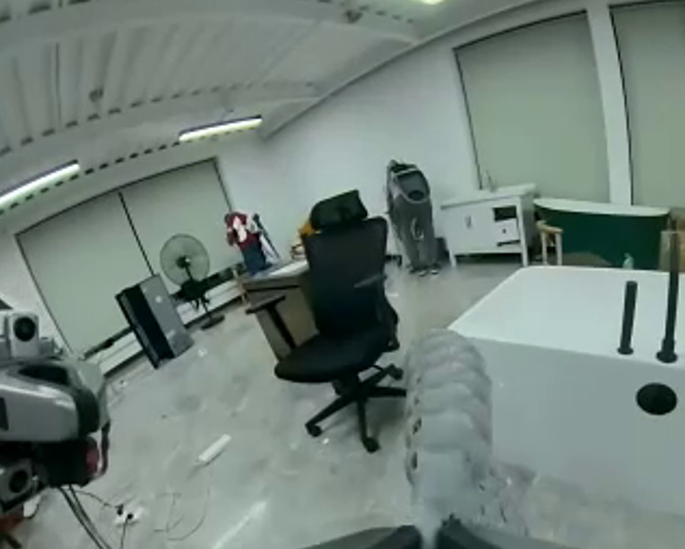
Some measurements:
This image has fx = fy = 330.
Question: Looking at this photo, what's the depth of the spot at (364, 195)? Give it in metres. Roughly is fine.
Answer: 5.1

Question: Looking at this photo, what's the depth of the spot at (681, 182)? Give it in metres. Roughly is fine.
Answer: 2.2

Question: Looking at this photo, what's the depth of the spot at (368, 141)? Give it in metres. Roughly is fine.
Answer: 4.8

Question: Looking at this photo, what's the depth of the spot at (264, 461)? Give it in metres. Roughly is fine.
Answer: 1.6

